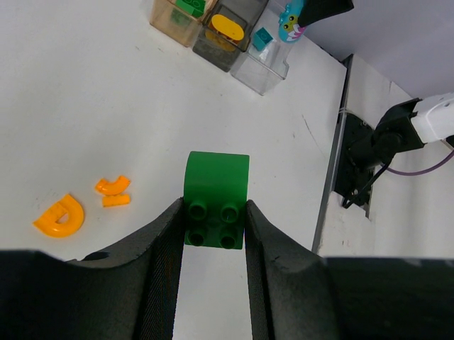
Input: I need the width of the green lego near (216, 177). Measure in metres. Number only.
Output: 0.031
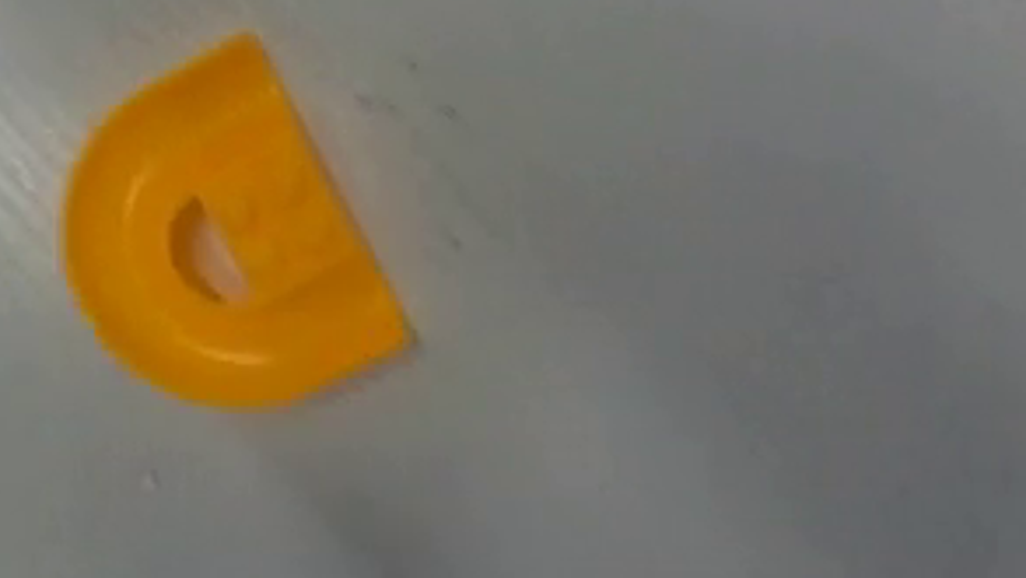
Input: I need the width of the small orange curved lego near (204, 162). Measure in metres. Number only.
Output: 0.039
